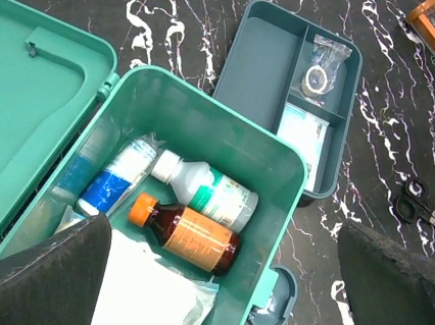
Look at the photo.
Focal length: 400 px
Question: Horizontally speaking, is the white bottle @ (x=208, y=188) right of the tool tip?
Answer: Nope

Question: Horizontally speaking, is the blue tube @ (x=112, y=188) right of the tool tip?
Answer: Nope

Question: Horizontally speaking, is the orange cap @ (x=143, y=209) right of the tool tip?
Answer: Nope

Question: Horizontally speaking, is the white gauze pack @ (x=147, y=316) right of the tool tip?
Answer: Nope

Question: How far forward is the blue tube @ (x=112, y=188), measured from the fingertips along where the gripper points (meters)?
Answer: About 0.134 m, forward only.

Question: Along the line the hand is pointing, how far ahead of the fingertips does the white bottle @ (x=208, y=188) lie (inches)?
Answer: Roughly 5.6 in.

